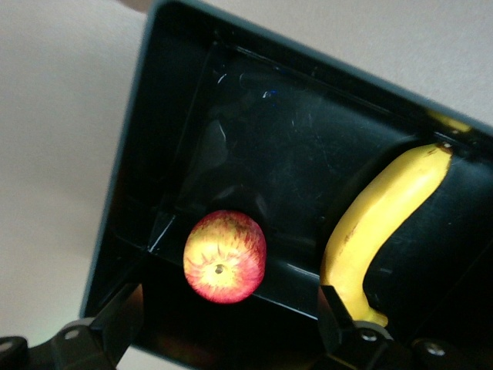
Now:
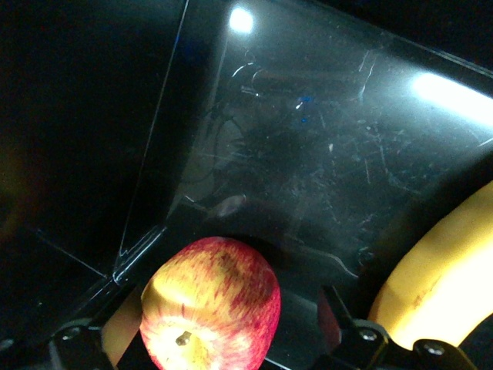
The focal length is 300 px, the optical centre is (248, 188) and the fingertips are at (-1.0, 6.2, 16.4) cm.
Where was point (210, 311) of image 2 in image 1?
[234, 247]
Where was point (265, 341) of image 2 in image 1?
[264, 261]
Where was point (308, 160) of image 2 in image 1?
[281, 161]
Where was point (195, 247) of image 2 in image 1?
[209, 218]
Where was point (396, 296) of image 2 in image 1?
[336, 238]
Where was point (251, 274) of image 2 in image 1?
[248, 225]
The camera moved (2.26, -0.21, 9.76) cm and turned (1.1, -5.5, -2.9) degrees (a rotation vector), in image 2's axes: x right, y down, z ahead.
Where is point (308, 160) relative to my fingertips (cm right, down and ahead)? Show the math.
Same point in image 1: (281, 161)
Lens distortion: small
With the camera's turn undone = (281, 161) rotated by (-1.1, 5.5, 2.9) degrees = (312, 169)
Disparity in y = 169 − 160 = 9 px, too small to triangulate
Depth ≈ 16.6 cm
Right of the camera = (x − centre x) × depth / focal length = (308 − 248) × 16.6 / 300 = 3.3 cm
Down from the camera = (y − centre y) × depth / focal length = (160 − 188) × 16.6 / 300 = -1.5 cm
From the fingertips = (right, down, depth) − fingertips = (3.3, -1.5, 16.6) − (-1.0, 6.2, 16.4) = (4.3, -7.7, 0.2) cm
Is that point where the fingertips would close? no
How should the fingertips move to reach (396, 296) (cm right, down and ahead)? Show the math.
Same point in image 1: (336, 238)
Lens distortion: small
With the camera's turn undone = (336, 238) rotated by (-1.1, 5.5, 2.9) degrees = (366, 251)
Disparity in y = 251 − 296 = -45 px
Pixels from centre = 251 − 188 = 63 px
Depth = (focal length × move down − pixels from centre × move ahead) / disparity = (300 × (-0.21) − 63 × 9.76) / (-45) = (-63 − 614.88) / (-45) = -677.88 / (-45) = 15.1 cm
Right of the camera = (x − centre x) × depth / focal length = (396 − 248) × 15.1 / 300 = 7.4 cm
Down from the camera = (y − centre y) × depth / focal length = (296 − 188) × 15.1 / 300 = 5.4 cm
From the fingertips = (right, down, depth) − fingertips = (7.4, 5.4, 15.1) − (-1.0, 6.2, 16.4) = (8.4, -0.8, -1.3) cm
Is that point where the fingertips would close? no
